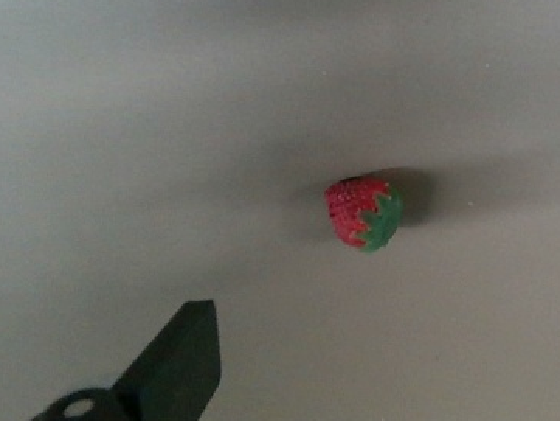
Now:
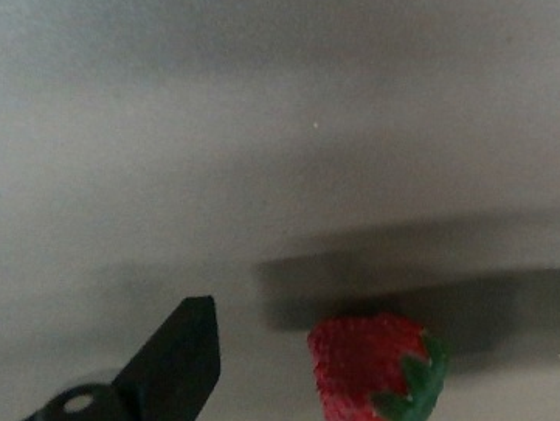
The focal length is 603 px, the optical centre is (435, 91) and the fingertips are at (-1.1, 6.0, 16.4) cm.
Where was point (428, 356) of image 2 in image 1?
[389, 195]
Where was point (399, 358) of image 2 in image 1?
[374, 196]
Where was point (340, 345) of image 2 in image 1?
[342, 193]
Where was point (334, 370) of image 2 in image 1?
[338, 203]
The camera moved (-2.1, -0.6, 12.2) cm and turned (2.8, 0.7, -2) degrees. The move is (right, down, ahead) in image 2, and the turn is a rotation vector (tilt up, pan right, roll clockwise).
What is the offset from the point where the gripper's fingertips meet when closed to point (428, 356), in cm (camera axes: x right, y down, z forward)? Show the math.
Match in image 1: (389, 195)
Lens distortion: small
With the camera's turn undone = (389, 195) rotated by (-2.8, -0.7, 2) degrees = (377, 224)
Parallax in y = 224 - 356 = -132 px
Pixels from centre = 224 - 91 = 133 px
Depth = (focal length * move down - pixels from centre * move ahead) / parallax = (603 * (-0.6) - 133 * 12.2) / (-132) = (-361.8 - 1622.6) / (-132) = -1984.4 / (-132) = 15.0 cm
Right of the camera = (x - centre x) * depth / focal length = (428 - 435) * 15.0 / 603 = -0.2 cm
Down from the camera = (y - centre y) * depth / focal length = (356 - 91) * 15.0 / 603 = 6.6 cm
Offset = (right, down, depth) - fingertips = (-0.2, 6.6, 15.0) - (-1.1, 6.0, 16.4) = (0.9, 0.6, -1.4) cm
Between the fingers? yes
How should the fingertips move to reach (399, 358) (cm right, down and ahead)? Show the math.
Match in image 1: (374, 196)
Lens distortion: small
With the camera's turn undone = (374, 196) rotated by (-2.8, -0.7, 2) degrees = (362, 224)
Parallax in y = 224 - 358 = -134 px
Pixels from centre = 224 - 91 = 133 px
Depth = (focal length * move down - pixels from centre * move ahead) / parallax = (603 * (-0.6) - 133 * 12.2) / (-134) = (-361.8 - 1622.6) / (-134) = -1984.4 / (-134) = 14.8 cm
Right of the camera = (x - centre x) * depth / focal length = (399 - 435) * 14.8 / 603 = -0.9 cm
Down from the camera = (y - centre y) * depth / focal length = (358 - 91) * 14.8 / 603 = 6.6 cm
Offset = (right, down, depth) - fingertips = (-0.9, 6.6, 14.8) - (-1.1, 6.0, 16.4) = (0.2, 0.6, -1.6) cm
Between the fingers? yes
